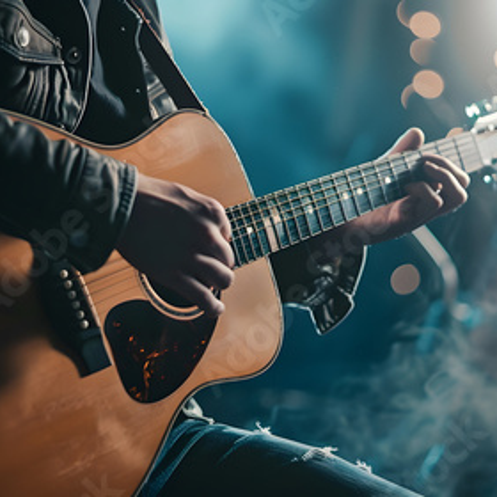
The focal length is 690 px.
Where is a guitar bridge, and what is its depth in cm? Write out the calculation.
Position in the image: (73, 318)
Edge pixels: (50, 261), (93, 373)
Size in pixels = √((93 - 50)² + (373 - 261)²) = 120 px
Real size ≈ 13.9 cm
Depth = focal length × real size / size in pixels = 690 × 13.9 / 120 = 79.9 cm
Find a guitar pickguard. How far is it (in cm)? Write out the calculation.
Position in the image: (155, 348)
Edge pixels: (103, 331), (197, 362)
Size in pixels = √((197 - 103)² + (362 - 331)²) = 99 px
Real size ≈ 12.6 cm
Depth = focal length × real size / size in pixels = 690 × 12.6 / 99 = 87.8 cm
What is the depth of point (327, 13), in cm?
131.1
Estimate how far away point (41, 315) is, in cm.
79.2
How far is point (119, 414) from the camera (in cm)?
84.7
